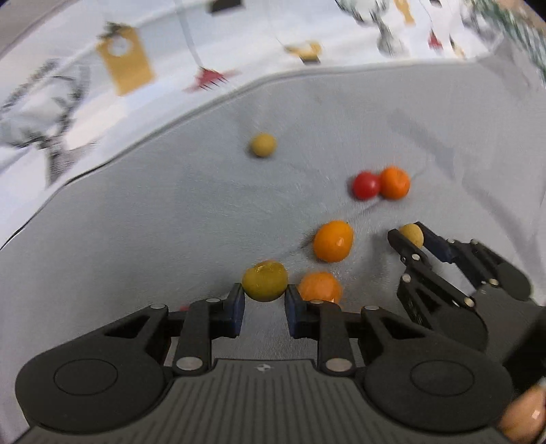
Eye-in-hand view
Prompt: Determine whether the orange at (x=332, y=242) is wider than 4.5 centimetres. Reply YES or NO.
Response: NO

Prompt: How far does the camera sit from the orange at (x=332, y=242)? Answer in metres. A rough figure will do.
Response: 0.21 metres

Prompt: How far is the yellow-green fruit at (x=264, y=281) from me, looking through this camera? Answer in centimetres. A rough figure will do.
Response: 14 centimetres

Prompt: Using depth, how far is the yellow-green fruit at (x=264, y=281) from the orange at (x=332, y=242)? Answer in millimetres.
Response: 91 millimetres

